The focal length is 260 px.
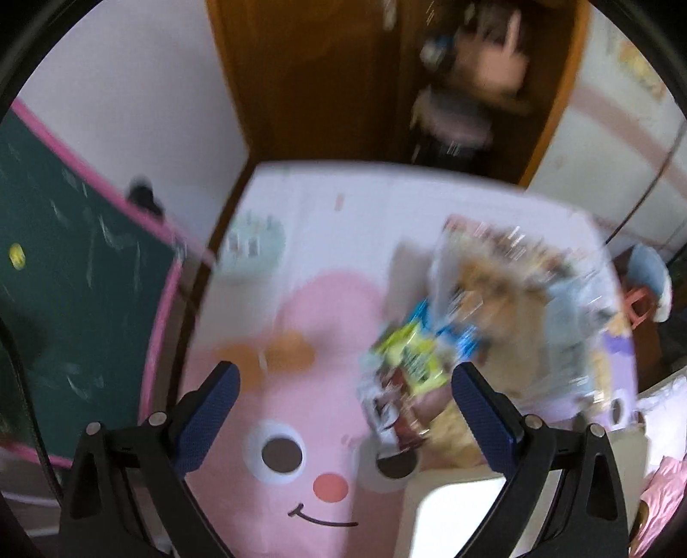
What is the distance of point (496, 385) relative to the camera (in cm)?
22.5

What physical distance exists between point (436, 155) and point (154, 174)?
1074 millimetres

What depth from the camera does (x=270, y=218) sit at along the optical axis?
0.354 meters

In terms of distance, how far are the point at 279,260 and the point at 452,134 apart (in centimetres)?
88.0

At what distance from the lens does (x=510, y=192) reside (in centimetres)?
36.4

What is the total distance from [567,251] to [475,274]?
26.4cm

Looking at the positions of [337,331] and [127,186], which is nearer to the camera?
[337,331]

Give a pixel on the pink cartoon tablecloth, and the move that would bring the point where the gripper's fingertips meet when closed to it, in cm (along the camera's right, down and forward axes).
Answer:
[300, 342], offset (-4.3, 2.0, 14.2)

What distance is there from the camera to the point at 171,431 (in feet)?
0.197

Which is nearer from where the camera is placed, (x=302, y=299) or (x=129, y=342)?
(x=302, y=299)

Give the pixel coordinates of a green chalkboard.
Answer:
(65, 278)

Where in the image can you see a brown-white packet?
(394, 416)

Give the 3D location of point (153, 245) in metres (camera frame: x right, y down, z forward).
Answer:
(-0.379, -0.092, 0.430)

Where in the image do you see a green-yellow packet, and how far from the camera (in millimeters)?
[407, 353], 241 millimeters

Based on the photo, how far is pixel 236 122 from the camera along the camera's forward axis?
1153 mm

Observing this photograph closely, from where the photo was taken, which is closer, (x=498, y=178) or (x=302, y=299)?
(x=302, y=299)

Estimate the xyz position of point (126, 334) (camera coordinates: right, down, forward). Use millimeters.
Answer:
(-393, 79, 359)

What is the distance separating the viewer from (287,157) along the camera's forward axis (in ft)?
4.743

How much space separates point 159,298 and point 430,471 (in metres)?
0.534

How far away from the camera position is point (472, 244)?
270 mm

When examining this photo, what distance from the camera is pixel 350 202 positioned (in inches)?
14.07
